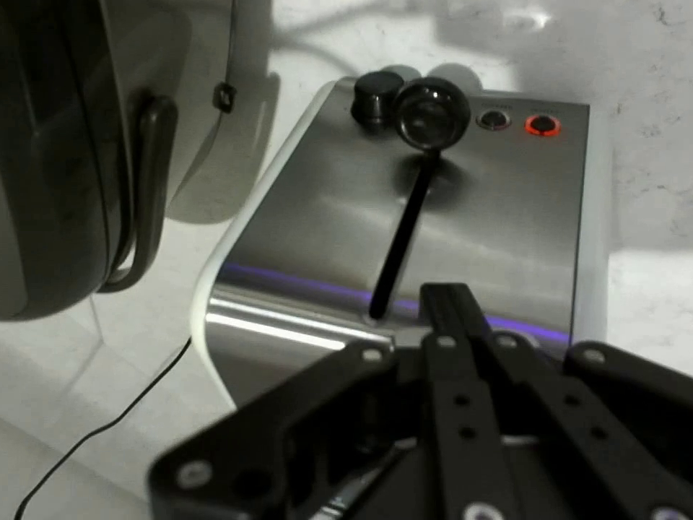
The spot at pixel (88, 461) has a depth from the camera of seventy-five centimetres.
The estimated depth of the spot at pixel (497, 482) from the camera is seven centimetres.
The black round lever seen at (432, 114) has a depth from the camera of twenty-two centimetres.
